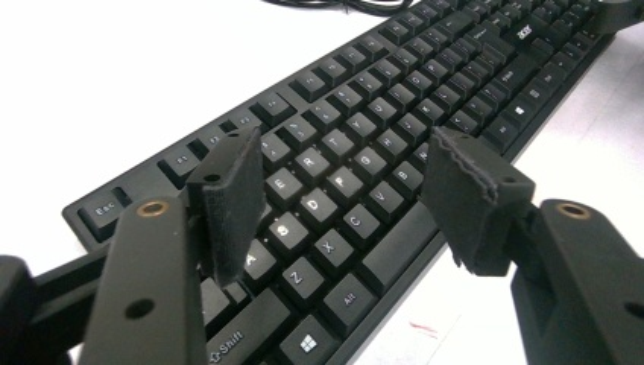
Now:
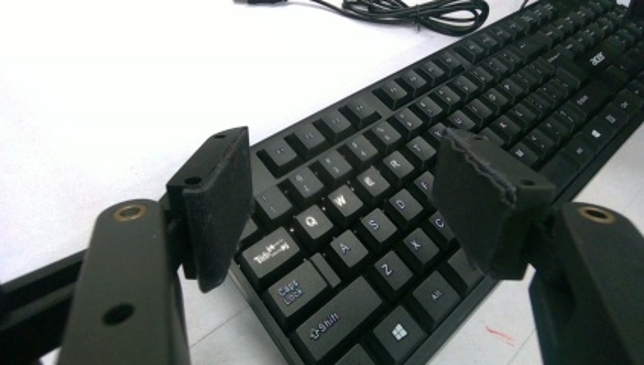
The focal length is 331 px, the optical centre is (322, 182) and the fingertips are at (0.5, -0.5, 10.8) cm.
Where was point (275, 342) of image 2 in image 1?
out of view
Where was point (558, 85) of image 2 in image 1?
[483, 63]
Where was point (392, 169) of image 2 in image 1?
[306, 168]
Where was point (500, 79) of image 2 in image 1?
[425, 61]
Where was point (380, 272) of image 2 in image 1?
[289, 282]
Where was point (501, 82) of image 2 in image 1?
[426, 64]
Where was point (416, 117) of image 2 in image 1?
[334, 109]
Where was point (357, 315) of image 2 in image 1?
[262, 332]
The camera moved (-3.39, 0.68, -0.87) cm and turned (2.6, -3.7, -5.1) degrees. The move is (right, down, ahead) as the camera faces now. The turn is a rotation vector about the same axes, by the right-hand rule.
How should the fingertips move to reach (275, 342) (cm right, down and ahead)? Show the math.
In image 1: out of view, so can't triangulate
Estimated depth ~ 12.8 cm
Right of the camera = (x - centre x) * depth / focal length = (275 - 322) * 12.8 / 331 = -1.8 cm
Down from the camera = (y - centre y) * depth / focal length = (342 - 182) * 12.8 / 331 = 6.2 cm
From the fingertips = (right, down, depth) - fingertips = (-1.8, 6.2, 12.8) - (0.5, -0.5, 10.8) = (-2.3, 6.7, 2.0) cm
Between the fingers? no
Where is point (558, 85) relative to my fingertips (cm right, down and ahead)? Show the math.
In image 1: (483, 63)
Lens distortion: small
With the camera's turn undone = (483, 63) rotated by (-2.6, 3.7, 5.1) degrees = (517, 92)
Disparity in x = 517 - 558 = -41 px
Pixels from centre = 517 - 322 = 195 px
Depth = (focal length * move right - pixels from centre * move ahead) / disparity = (331 * (-3.39) - 195 * (-0.87)) / (-41) = (-1122.09 - (-169.65)) / (-41) = -952.44 / (-41) = 23.2 cm
Right of the camera ~ 16.7 cm
Down from the camera ~ -6.9 cm
From the fingertips = (right, down, depth) - fingertips = (16.7, -6.9, 23.2) - (0.5, -0.5, 10.8) = (16.2, -6.4, 12.4) cm
Between the fingers? no
